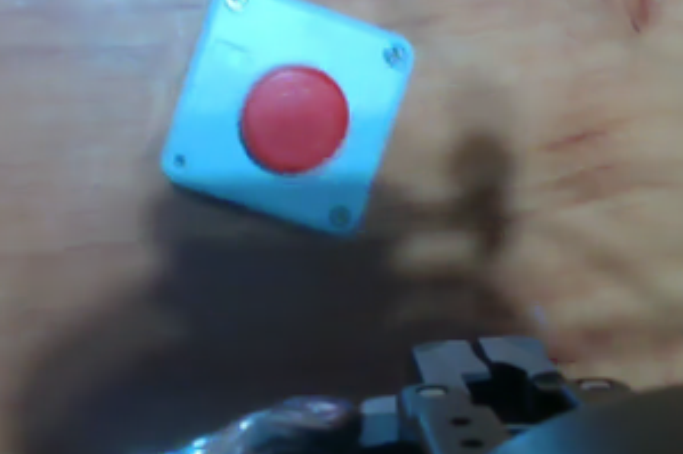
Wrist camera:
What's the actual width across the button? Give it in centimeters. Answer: My estimate is 3.5cm.
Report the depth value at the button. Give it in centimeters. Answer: The depth is 33.1cm.
